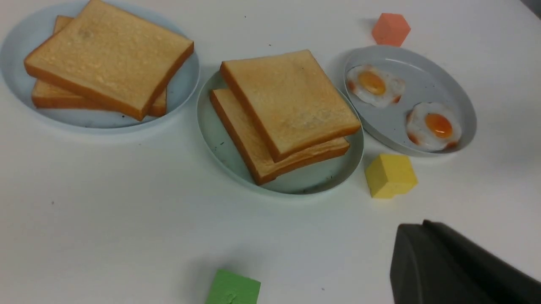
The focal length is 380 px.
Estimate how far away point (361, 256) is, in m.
0.358
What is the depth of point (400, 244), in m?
0.108
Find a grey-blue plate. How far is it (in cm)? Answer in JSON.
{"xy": [433, 87], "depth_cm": 54.3}
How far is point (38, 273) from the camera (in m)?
0.276
